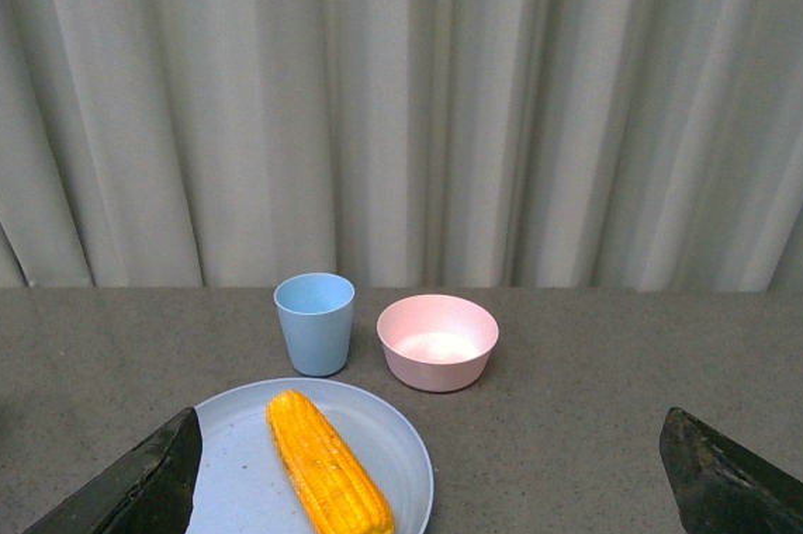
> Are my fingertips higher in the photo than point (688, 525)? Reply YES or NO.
YES.
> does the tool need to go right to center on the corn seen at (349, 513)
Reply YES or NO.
NO
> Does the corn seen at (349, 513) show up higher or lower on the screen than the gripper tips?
In the frame, the corn seen at (349, 513) appears lower than the gripper tips.
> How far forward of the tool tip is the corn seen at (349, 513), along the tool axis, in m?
Counting only the direction the gripper points, the corn seen at (349, 513) is ahead of the jaw tips by 0.166 m.
